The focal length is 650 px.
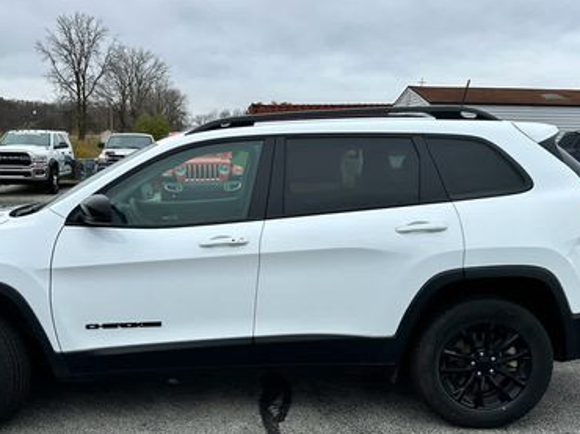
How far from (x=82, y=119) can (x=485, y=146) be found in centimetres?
4764

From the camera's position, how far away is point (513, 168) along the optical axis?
12.8 ft

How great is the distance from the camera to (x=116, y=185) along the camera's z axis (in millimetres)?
3636

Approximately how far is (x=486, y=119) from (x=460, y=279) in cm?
102

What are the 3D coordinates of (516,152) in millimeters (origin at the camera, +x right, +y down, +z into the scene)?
(1285, -357, 3940)

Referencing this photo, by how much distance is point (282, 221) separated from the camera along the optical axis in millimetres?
3647

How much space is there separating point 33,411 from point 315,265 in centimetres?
200

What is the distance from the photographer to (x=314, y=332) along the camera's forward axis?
370 centimetres

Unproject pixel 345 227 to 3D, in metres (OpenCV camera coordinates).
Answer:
(0.30, 0.07, 3.66)

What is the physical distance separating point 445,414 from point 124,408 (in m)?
1.96

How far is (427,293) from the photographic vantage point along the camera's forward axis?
3.70 m

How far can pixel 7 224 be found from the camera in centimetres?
355

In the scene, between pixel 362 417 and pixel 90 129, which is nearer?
pixel 362 417

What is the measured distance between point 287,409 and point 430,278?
121cm

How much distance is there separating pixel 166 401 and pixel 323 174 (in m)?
1.76

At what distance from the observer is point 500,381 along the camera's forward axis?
3.85 metres

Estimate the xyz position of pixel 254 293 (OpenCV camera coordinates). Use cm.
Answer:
(-20, 43, 361)

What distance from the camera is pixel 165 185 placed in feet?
12.3

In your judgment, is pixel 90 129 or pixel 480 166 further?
pixel 90 129

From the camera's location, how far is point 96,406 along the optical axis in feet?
13.0

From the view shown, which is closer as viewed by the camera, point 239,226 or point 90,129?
point 239,226
